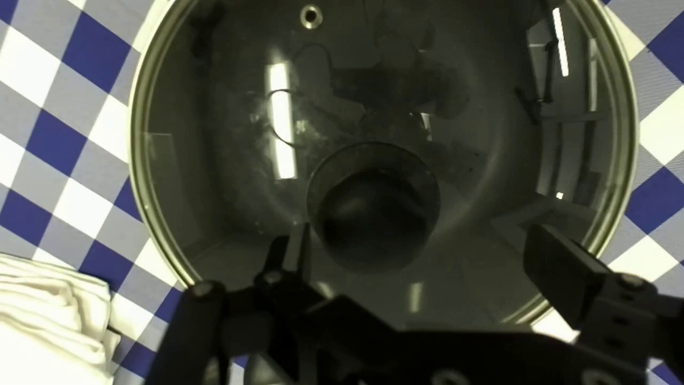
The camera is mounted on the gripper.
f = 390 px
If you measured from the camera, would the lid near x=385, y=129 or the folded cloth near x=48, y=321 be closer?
lid
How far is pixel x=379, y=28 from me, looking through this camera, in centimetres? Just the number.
26.3
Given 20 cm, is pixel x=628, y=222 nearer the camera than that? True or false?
false
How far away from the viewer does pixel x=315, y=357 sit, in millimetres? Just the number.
95
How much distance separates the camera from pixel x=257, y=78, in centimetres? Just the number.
27.8
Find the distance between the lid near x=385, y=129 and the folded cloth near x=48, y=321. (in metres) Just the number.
0.350
